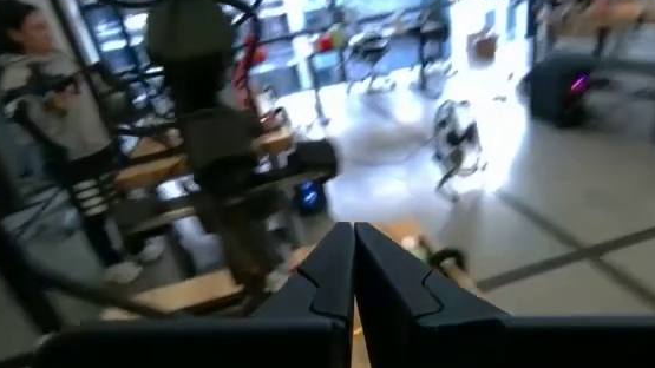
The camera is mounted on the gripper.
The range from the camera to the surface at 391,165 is 3.345 m.
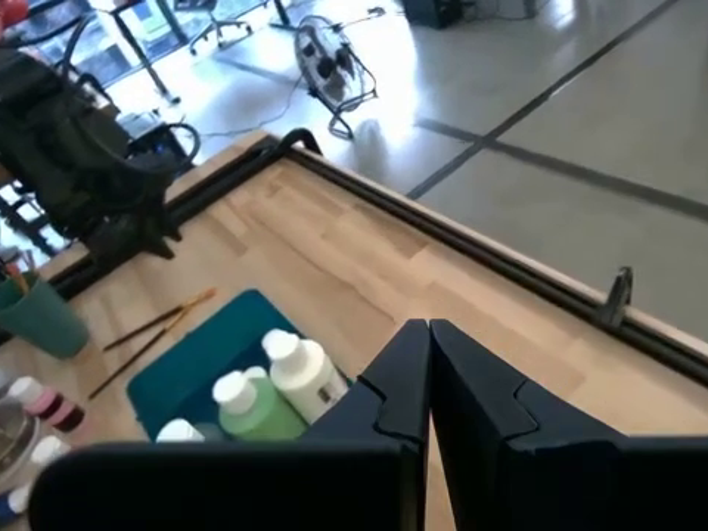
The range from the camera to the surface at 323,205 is 0.812 m.
